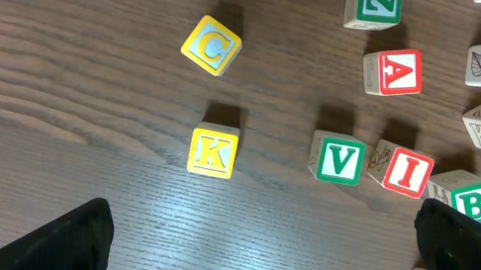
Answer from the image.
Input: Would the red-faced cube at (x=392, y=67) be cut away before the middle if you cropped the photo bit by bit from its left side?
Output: no
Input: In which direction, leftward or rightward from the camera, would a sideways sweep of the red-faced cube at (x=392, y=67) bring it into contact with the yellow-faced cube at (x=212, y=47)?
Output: leftward
